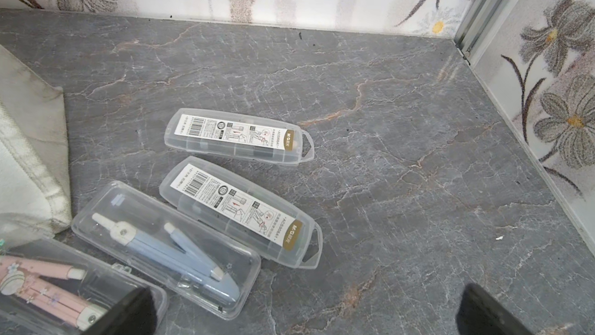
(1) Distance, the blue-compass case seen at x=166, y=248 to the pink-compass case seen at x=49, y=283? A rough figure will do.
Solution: ~73 millimeters
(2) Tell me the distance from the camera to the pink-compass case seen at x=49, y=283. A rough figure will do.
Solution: ~204 millimeters
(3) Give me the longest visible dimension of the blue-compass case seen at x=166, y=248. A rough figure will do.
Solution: ~145 millimeters
